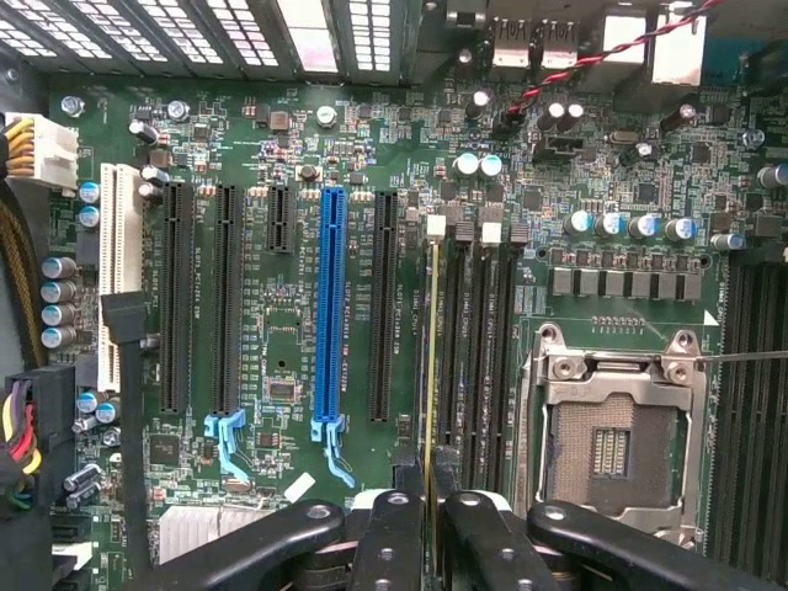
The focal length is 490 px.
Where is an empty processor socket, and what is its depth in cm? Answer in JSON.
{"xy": [612, 448], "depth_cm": 19.8}
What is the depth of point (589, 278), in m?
0.190
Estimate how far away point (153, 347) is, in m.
0.188
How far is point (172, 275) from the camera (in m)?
0.189
